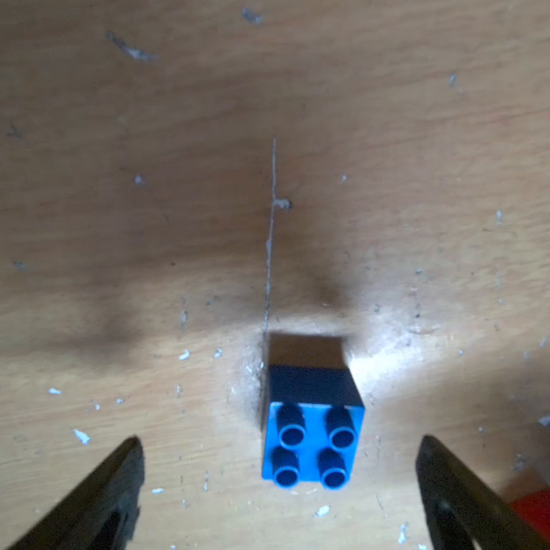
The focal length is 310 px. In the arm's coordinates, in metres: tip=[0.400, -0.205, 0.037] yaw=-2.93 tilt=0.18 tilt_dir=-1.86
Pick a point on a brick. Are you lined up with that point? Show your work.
Brick: pixel (313, 446)
Going straight down, the gripper lands at: (266, 430)
Error right in the picture ≈ 0.015 m
Error up in the picture ≈ -0.006 m
Picture right, in the arm's axes = (cos(yaw), sin(yaw)) = (cos(-2.93), sin(-2.93)) = (-0.978, -0.210)
Picture up, in the arm's axes = (-sin(yaw), cos(yaw)) = (0.210, -0.978)
Move = error right · picture right + error up · picture up = 0.015 · (-0.978, -0.210) + (-0.006) · (0.210, -0.978) = (-0.016, 0.003) m
Target = tip + move = (0.400, -0.205) + (-0.016, 0.003) = (0.384, -0.202) m
Distance to move = √((-0.016)² + 0.003²) = 0.016 m
Lined up (within 0.02 m)? 0.016 < 0.02, so yes
